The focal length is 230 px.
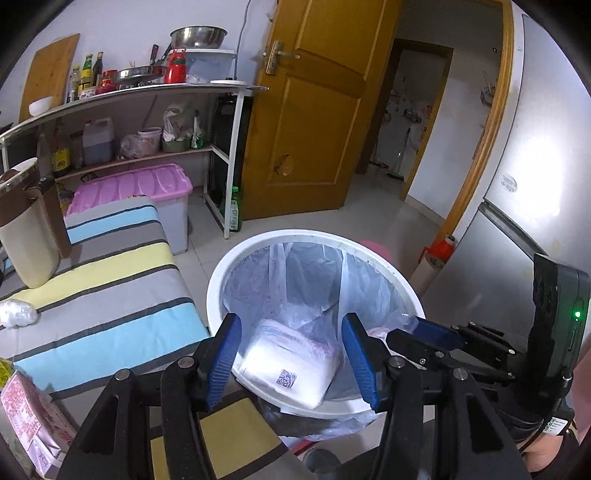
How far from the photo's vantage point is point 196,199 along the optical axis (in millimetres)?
1318

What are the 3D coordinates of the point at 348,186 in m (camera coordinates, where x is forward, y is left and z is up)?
(1.564, -0.402, 0.520)

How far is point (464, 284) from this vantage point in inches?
21.95

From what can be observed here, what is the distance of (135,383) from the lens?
6.2 centimetres

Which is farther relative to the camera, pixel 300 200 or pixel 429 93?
pixel 429 93

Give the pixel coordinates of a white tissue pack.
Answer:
(292,369)

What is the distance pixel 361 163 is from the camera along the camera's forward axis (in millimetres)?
2612

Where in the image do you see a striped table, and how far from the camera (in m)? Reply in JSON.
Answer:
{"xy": [110, 280], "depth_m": 0.184}

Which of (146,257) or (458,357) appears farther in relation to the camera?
(146,257)

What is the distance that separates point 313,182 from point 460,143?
1663 millimetres

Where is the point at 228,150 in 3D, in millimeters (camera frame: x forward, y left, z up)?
(960, 305, 510)

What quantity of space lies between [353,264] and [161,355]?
0.886 ft

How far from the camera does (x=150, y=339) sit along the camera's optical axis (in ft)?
0.51

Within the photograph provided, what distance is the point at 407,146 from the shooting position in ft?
9.94

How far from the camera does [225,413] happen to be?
0.421ft

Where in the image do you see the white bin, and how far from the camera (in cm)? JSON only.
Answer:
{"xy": [222, 270], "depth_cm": 22.9}

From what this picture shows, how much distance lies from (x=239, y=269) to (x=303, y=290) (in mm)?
140

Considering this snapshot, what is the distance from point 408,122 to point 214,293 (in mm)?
3814

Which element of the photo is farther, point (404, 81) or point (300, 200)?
point (404, 81)

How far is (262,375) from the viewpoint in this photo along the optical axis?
0.498 feet
